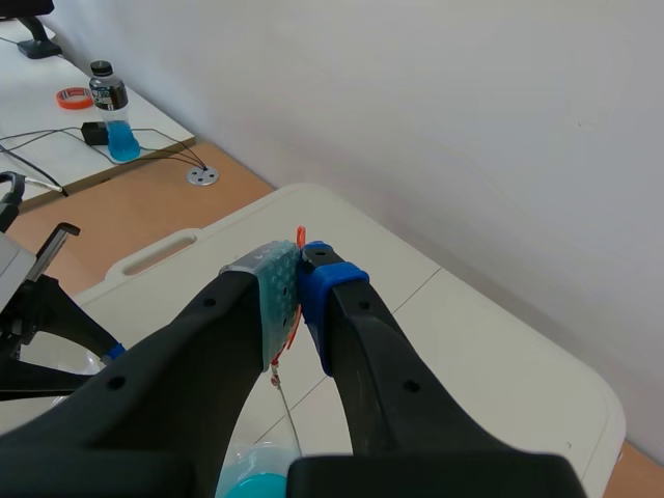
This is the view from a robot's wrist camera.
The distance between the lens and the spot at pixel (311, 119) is 79.4 centimeters.
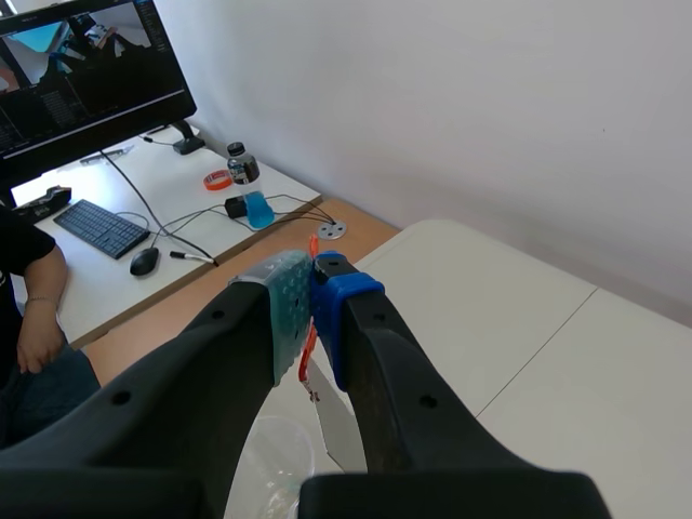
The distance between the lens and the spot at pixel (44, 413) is 104.7 centimeters.
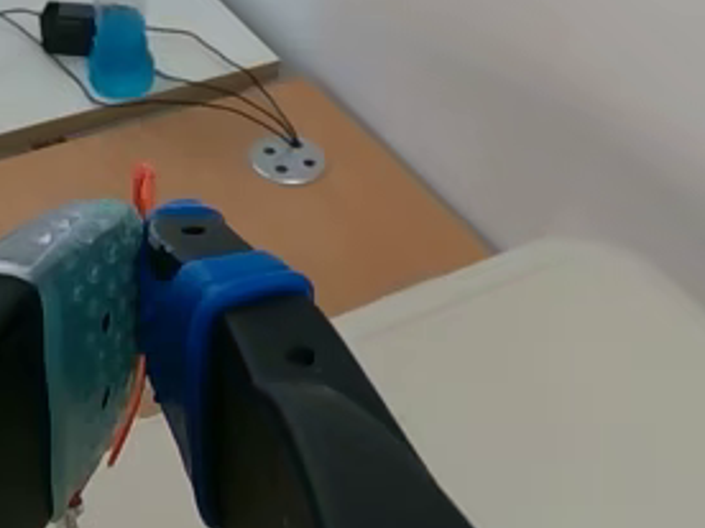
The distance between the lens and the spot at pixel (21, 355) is 9.7 centimeters.
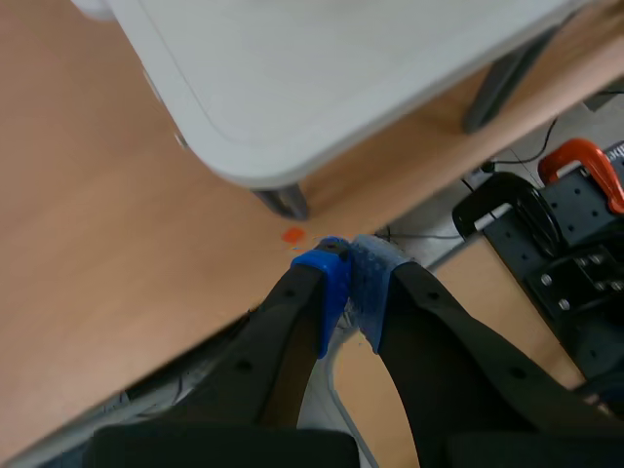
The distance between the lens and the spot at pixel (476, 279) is 43.0 centimeters.
